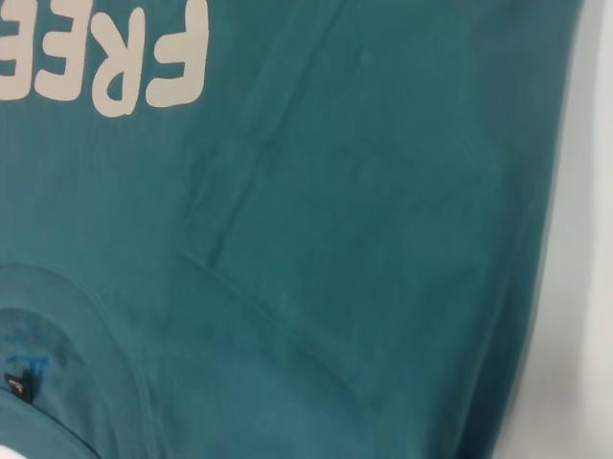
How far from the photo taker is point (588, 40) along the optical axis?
0.628ft

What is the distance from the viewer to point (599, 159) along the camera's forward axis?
0.190 metres

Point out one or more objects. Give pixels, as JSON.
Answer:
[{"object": "collar", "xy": [57, 316]}]

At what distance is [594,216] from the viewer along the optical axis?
191 mm
